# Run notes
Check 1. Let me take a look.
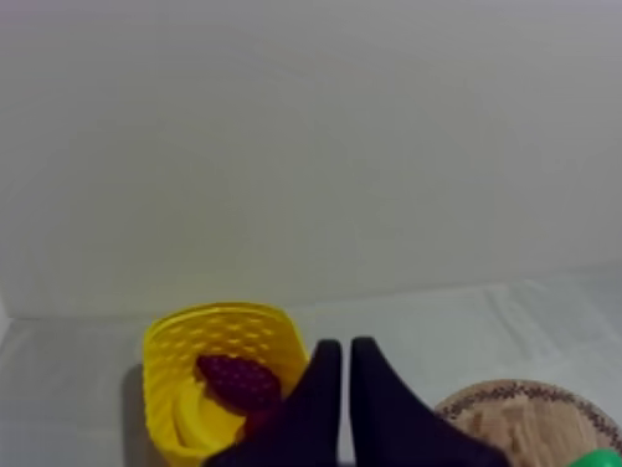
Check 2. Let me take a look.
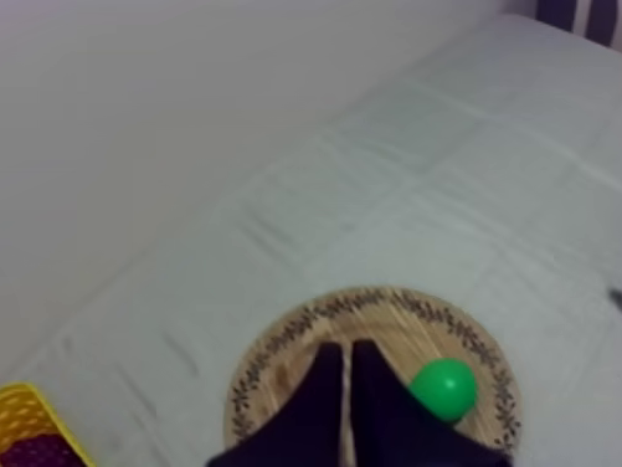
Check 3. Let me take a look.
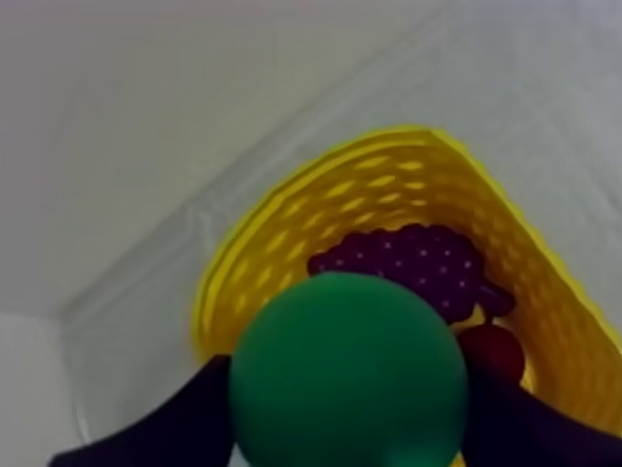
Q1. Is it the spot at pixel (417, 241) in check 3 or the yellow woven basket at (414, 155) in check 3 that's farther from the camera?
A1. The spot at pixel (417, 241) in check 3

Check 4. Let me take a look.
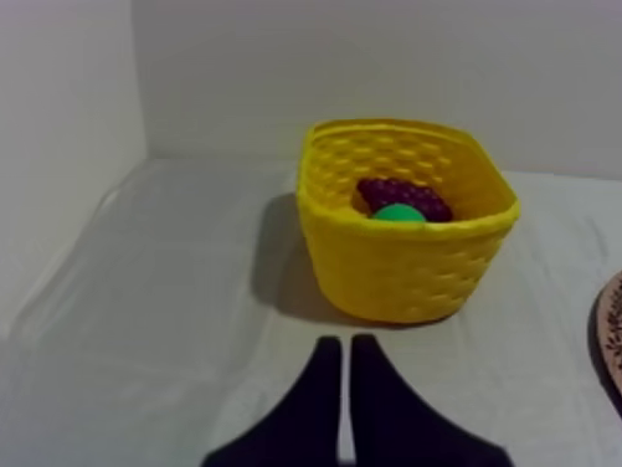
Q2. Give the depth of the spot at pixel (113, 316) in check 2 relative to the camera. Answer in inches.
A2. 21.5 inches

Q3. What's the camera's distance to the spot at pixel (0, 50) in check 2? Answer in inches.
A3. 13.6 inches

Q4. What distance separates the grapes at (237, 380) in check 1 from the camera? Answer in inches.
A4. 23.6 inches

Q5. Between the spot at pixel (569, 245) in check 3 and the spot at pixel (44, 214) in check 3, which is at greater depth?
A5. The spot at pixel (44, 214) in check 3

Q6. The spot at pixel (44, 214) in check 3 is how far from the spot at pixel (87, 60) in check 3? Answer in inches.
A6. 6.4 inches

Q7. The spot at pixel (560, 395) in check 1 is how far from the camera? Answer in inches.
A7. 21.9 inches

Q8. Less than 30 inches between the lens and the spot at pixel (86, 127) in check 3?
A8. Yep

